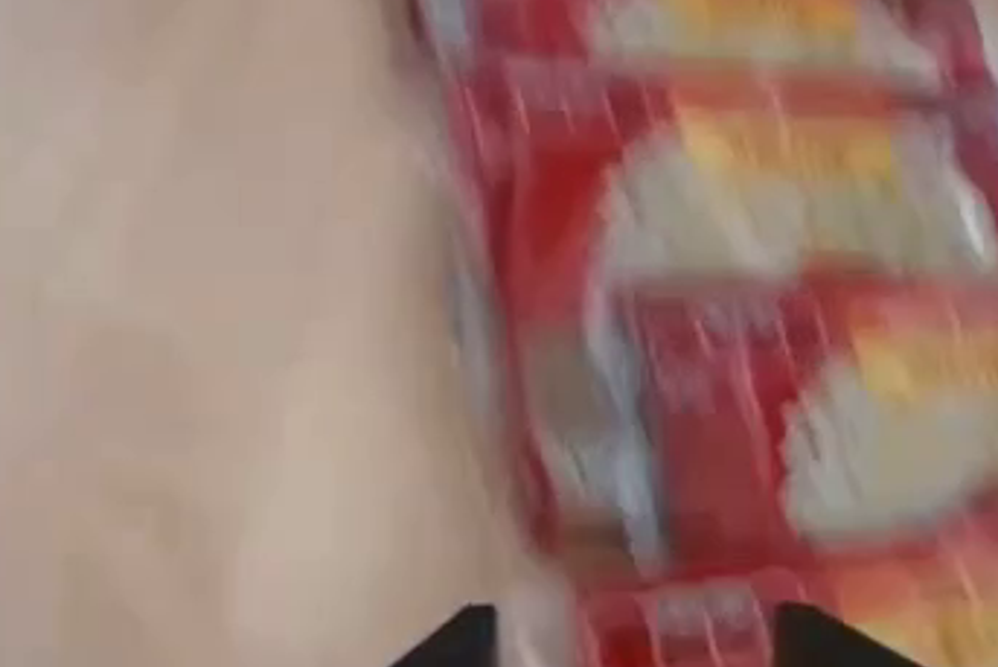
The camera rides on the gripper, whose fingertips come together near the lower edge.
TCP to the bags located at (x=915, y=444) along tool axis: 3.6 in
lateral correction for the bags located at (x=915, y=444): right
